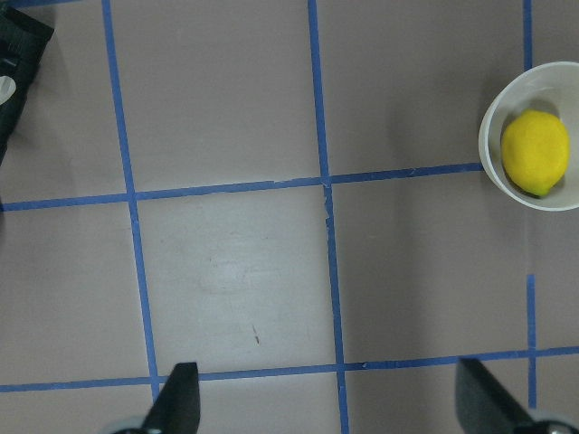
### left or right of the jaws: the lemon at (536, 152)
right

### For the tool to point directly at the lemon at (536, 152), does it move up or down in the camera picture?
up

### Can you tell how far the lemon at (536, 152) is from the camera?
43.9cm

